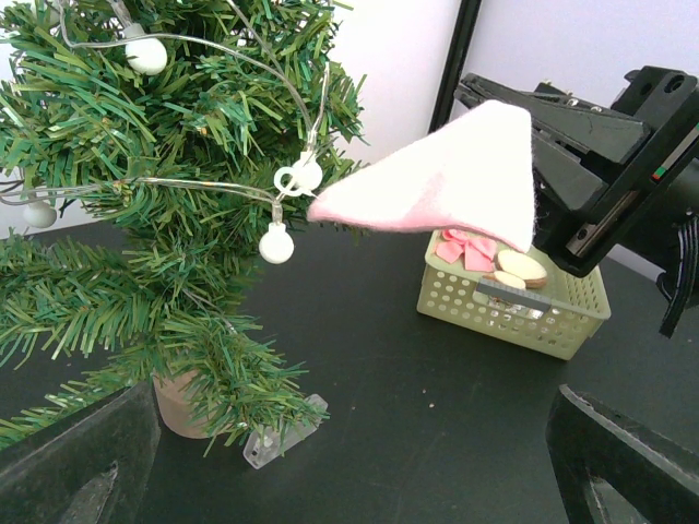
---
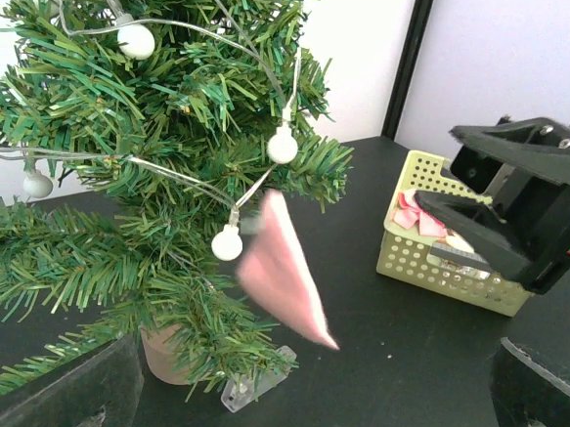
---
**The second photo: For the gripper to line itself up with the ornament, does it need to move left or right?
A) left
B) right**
A

